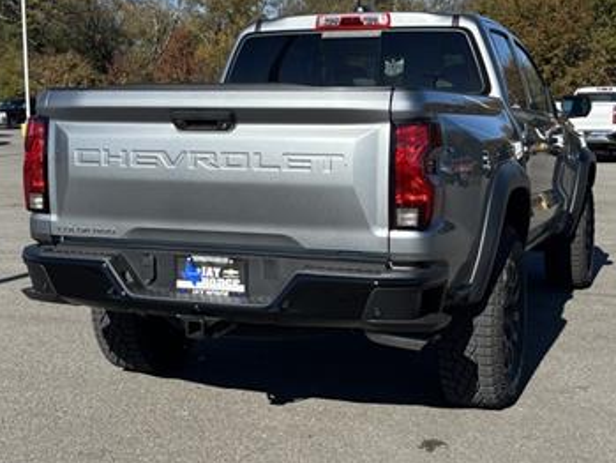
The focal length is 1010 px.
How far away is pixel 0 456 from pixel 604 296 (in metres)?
5.14

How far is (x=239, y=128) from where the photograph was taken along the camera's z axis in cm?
425

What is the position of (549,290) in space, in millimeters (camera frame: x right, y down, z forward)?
(1994, 486, 8297)

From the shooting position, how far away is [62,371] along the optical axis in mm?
5809

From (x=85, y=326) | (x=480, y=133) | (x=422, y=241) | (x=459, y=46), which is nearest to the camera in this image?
(x=422, y=241)

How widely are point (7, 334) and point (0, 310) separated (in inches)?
31.4

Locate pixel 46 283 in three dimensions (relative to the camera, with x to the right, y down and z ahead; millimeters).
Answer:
(-1229, 244, 4741)

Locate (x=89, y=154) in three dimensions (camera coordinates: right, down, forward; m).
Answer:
(-1.00, -0.35, 4.57)

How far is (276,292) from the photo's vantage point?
4226 mm

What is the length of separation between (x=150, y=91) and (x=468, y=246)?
5.15 ft

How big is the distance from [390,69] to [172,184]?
212 cm

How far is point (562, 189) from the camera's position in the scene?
725 centimetres

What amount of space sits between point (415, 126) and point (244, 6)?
2375 inches

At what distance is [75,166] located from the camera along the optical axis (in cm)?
461

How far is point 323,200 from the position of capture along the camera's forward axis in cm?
412

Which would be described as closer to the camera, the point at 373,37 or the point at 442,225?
the point at 442,225

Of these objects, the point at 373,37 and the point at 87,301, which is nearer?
the point at 87,301

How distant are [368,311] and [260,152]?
799 millimetres

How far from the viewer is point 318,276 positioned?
408cm

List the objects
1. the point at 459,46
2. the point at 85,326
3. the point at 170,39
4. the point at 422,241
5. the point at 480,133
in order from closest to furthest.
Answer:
the point at 422,241
the point at 480,133
the point at 459,46
the point at 85,326
the point at 170,39

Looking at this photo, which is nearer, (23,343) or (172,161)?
(172,161)

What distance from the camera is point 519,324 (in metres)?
5.30

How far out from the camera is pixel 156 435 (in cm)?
475
